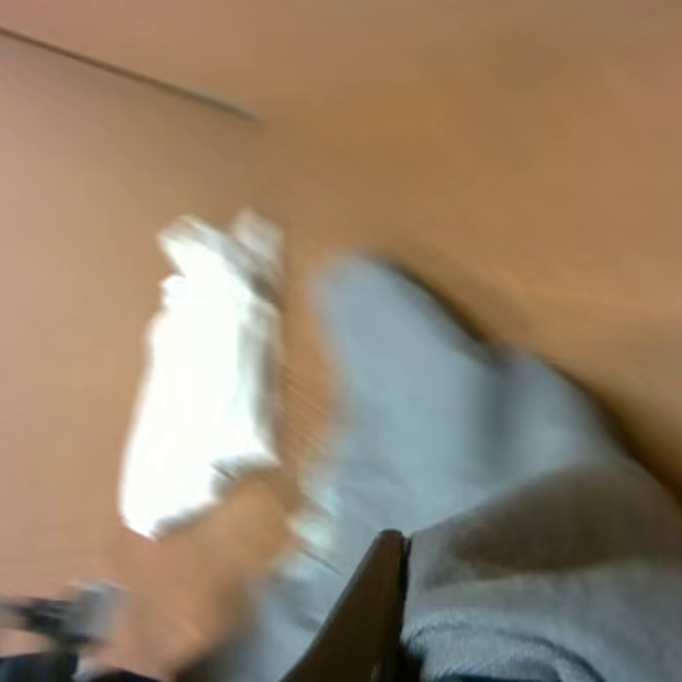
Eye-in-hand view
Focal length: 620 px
Only counting the approach direction, the grey cloth at (449, 417) is forward of the fingertip plane by 0.218 m.
To center on the grey cloth at (449, 417), the arm must translate right.
